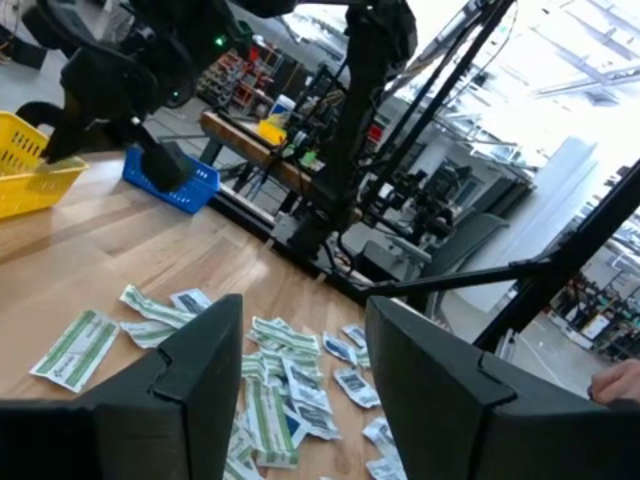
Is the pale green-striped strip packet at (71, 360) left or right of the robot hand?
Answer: That's left.
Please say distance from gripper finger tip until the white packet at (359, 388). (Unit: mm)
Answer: 425 millimetres from the fingertips.
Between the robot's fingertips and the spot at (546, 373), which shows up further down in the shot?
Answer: In the shot, the spot at (546, 373) appears further down.
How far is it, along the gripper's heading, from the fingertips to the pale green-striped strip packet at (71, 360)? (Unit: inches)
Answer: Around 6.4 inches to go.
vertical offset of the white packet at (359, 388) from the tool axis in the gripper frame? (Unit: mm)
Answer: Go 270 millimetres down.
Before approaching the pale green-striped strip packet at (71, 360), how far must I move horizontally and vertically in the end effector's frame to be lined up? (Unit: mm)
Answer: You'd move 149 millimetres left and 127 millimetres down.
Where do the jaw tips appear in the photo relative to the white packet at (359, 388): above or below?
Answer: In the photo, the jaw tips are above the white packet at (359, 388).
